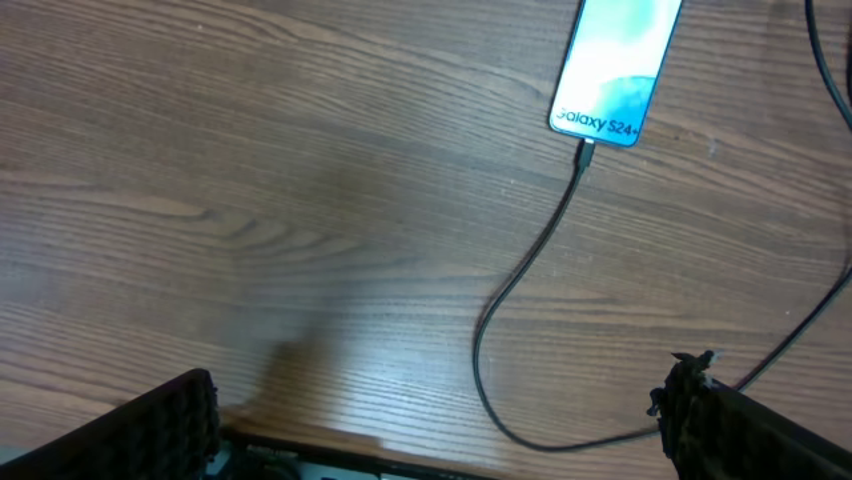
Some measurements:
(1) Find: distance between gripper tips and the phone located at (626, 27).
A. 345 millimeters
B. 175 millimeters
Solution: A
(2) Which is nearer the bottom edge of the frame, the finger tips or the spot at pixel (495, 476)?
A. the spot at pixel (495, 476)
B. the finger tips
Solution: A
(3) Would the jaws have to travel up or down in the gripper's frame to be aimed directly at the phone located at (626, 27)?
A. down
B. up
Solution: B
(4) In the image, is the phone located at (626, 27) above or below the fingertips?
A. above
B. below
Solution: A
